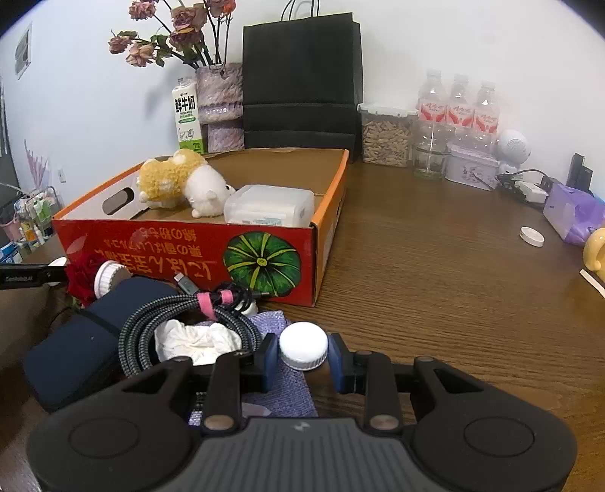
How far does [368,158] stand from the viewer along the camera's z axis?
54.3cm

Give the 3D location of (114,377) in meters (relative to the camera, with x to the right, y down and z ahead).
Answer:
(-0.118, 0.065, 0.139)

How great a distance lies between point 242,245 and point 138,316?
8.8cm

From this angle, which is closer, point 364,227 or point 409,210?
point 364,227

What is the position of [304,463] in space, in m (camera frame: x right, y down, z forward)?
(0.000, 0.035, 0.044)

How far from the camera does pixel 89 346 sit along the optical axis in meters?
0.137

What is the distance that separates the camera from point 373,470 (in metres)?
0.042

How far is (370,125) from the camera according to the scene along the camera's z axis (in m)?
0.495

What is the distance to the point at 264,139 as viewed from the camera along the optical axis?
22.77 inches

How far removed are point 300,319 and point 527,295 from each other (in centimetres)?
23.0

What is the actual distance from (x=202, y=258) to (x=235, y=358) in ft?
0.448

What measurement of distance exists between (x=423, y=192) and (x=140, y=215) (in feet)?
1.500

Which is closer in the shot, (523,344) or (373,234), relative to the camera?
(523,344)

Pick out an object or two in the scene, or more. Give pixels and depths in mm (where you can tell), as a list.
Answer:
- dark blue pouch (79, 348): 134 mm
- box (189, 254): 210 mm
- smaller white cap (303, 345): 141 mm
- purple cloth (280, 394): 150 mm
- coiled braided cable (182, 314)
- crumpled tissue (197, 341): 161 mm

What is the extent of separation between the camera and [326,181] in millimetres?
382

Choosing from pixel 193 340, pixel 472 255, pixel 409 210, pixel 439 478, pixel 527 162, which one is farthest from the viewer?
pixel 527 162

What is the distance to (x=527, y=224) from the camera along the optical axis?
34.4 cm

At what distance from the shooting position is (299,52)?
1.449 ft
